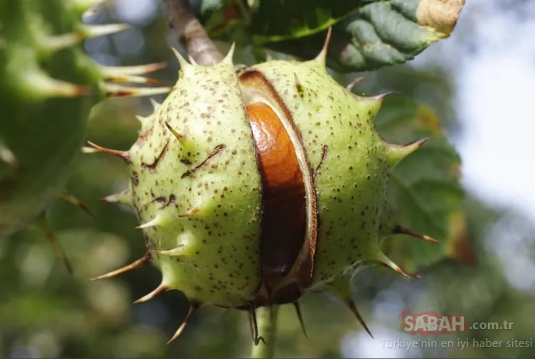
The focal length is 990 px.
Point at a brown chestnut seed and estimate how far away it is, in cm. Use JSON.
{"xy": [278, 193], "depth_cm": 18.7}
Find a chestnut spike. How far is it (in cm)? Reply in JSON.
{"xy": [132, 90], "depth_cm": 17.5}
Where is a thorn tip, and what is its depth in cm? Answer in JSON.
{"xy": [125, 268], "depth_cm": 19.0}
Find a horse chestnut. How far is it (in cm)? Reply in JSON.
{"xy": [260, 186], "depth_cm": 18.3}
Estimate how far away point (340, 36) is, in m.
0.215
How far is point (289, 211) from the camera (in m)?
0.188
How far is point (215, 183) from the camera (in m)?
0.179
